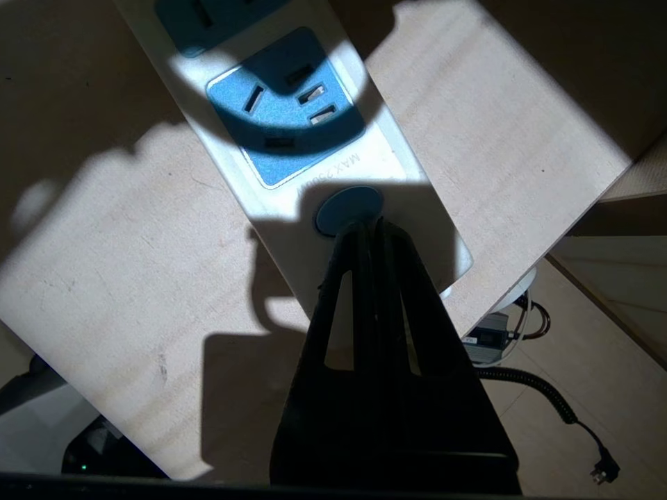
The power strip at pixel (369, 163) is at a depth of 12.9 cm.
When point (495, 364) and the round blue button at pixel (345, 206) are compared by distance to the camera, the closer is the round blue button at pixel (345, 206).
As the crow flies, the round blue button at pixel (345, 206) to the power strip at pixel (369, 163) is 1.4 cm.
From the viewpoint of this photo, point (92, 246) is 17.2 cm away.
